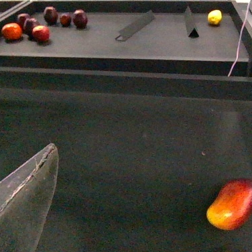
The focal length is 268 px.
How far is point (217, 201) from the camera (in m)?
0.476
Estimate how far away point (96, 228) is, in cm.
48.5
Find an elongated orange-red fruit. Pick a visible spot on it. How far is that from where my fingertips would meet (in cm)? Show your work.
Where the fingertips would meet: pixel (166, 155), depth ≈ 10.0 cm
Elongated orange-red fruit: pixel (234, 203), depth ≈ 45.9 cm
Ahead = object depth - fingertip depth = 45.9 - 10.0 = 35.9 cm
Right of the fingertips ≈ 14.5 cm
Down from the fingertips ≈ 16.5 cm
Total distance = sqrt(ahead^2 + right^2 + down^2) = sqrt(35.9^2 + 14.5^2 + 16.5^2) = 42.1 cm
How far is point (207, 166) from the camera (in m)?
0.601
